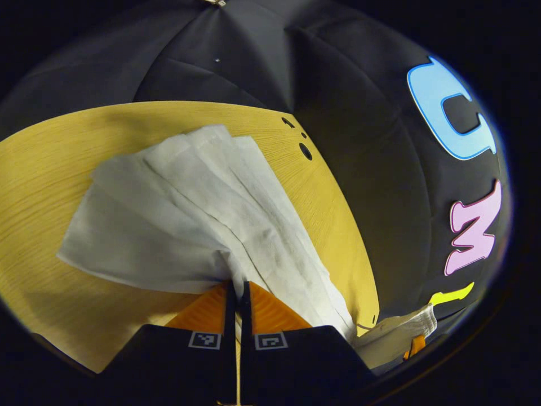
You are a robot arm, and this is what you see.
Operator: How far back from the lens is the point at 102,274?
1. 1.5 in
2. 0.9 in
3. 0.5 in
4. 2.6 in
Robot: 4
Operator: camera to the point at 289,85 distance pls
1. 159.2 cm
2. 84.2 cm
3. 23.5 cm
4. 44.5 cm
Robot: 4
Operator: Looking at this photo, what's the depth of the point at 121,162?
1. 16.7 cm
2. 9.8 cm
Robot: 2
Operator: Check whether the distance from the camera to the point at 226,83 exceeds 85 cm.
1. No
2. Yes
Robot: 1
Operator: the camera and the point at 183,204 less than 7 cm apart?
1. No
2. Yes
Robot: 1
